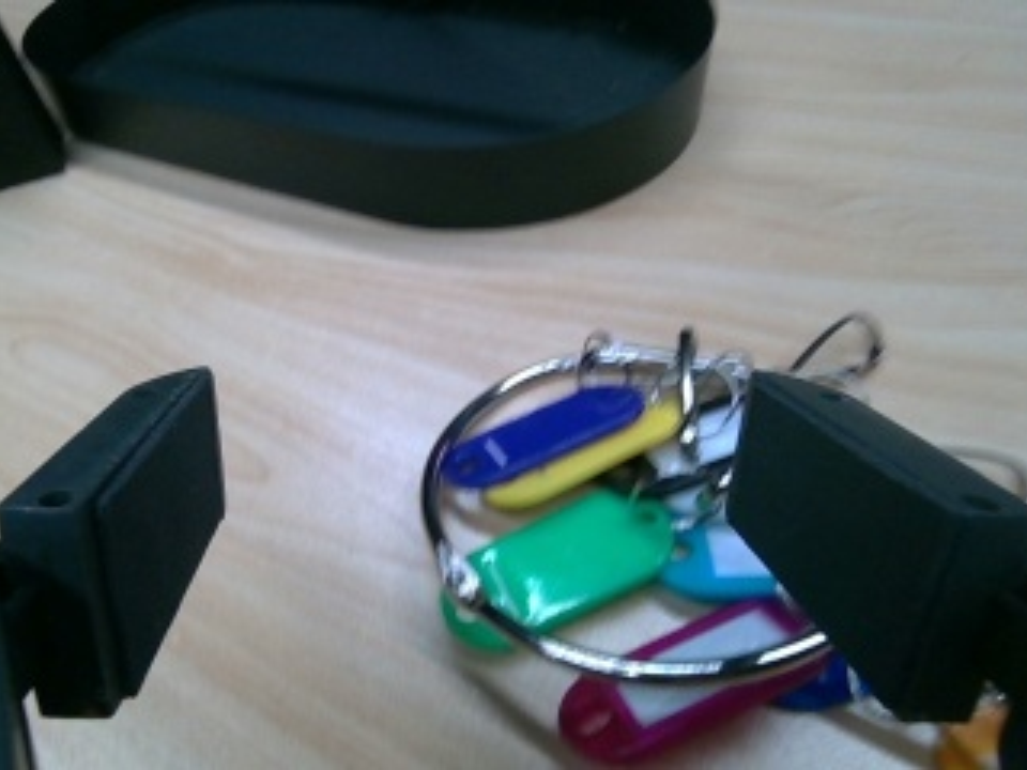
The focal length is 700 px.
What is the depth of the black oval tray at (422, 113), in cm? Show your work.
Physical size: about 23.9 cm
Edge pixels: (65, 113), (698, 113)
Apparent size = 698 - 65 = 633 px
Depth = focal length * physical size / apparent size = 700 * 23.9 / 633 = 26.4 cm
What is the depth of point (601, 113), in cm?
25.0
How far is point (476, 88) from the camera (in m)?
0.27
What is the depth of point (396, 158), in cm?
20.4
